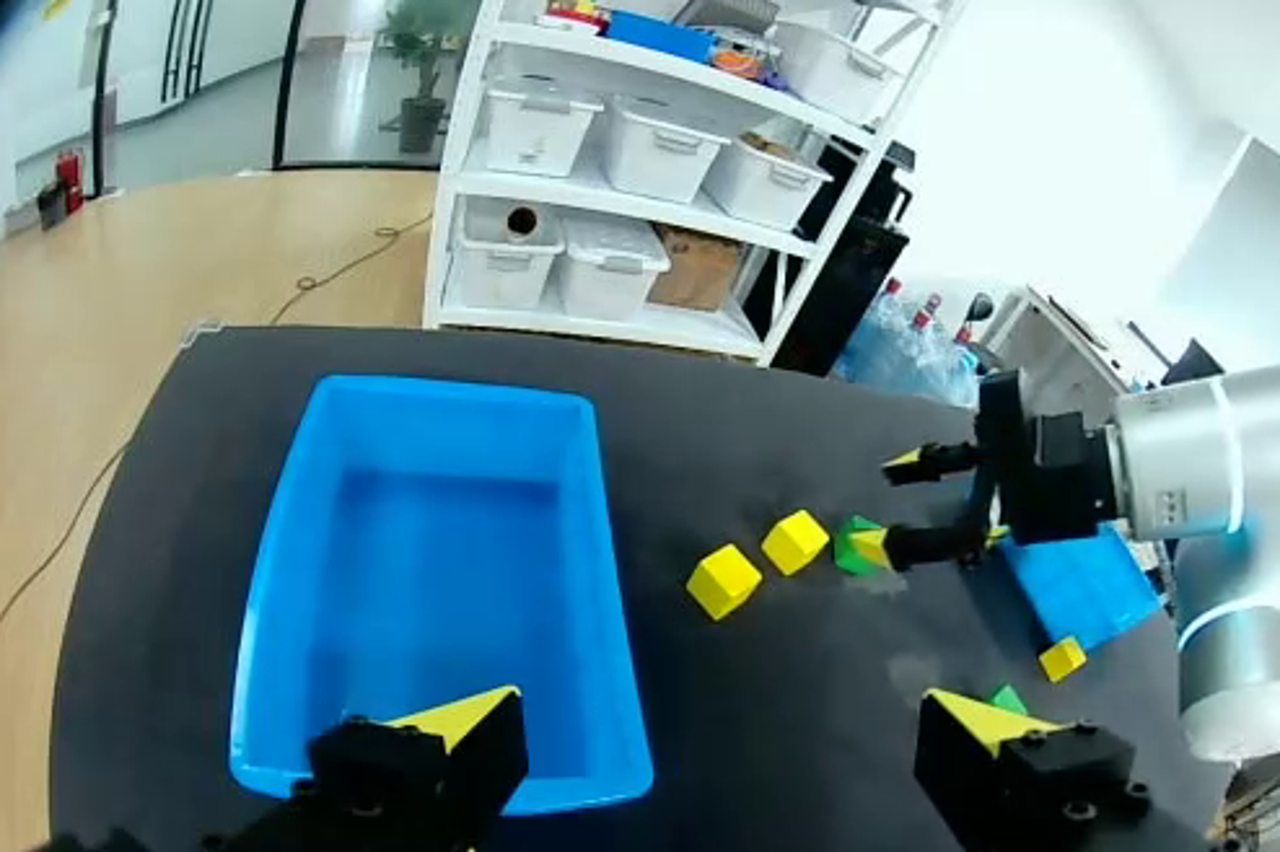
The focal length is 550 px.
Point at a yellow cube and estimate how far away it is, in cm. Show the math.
Position in the image: (726, 578)
Endpoints: (700, 604), (746, 558)
Size in the image = √((746 - 700)² + (604 - 558)²) = 65 px
Real size ≈ 4.0 cm
Distance = focal length × real size / size in the image = 550 × 4.0 / 65 = 33.8 cm
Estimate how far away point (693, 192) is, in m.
1.356
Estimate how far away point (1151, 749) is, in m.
0.411
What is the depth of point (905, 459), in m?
0.447
